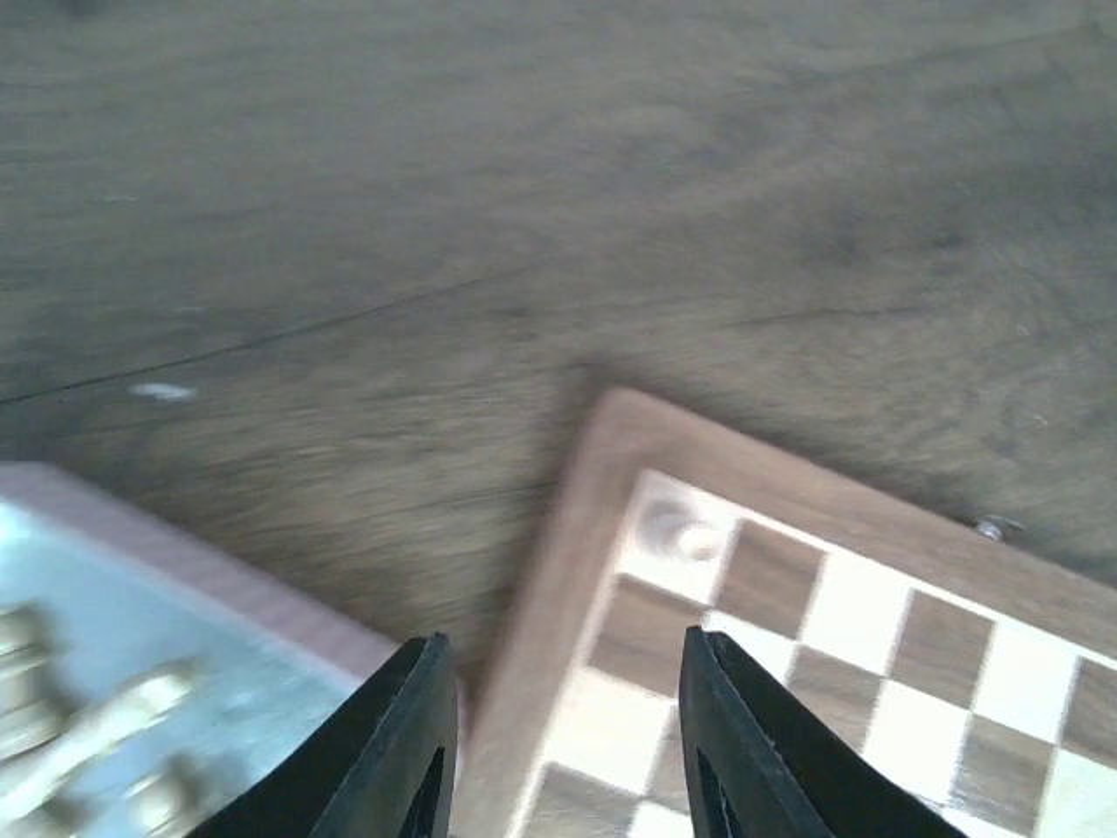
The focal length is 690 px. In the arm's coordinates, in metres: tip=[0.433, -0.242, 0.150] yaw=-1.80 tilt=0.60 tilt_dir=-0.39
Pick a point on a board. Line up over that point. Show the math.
Board: at (955, 655)
Going straight down, the gripper lands at: (529, 598)
Offset right in the image ≈ 0.136 m
Offset up in the image ≈ -0.022 m
Image right, in the arm's axes = (cos(yaw), sin(yaw)) = (cos(-1.80), sin(-1.80)) = (-0.227, -0.974)
Image up, in the arm's axes = (-sin(yaw), cos(yaw)) = (0.974, -0.227)
Move = offset right × image right + offset up × image up = 0.136 × (-0.227, -0.974) + (-0.022) × (0.974, -0.227) = (-0.052, -0.127) m
Target = tip + move = (0.433, -0.242) + (-0.052, -0.127) = (0.381, -0.369) m
Length of the move = √((-0.052)² + (-0.127)²) = 0.137 m
Lined up already (within 0.02 m)? 0.137 ≥ 0.02, so no
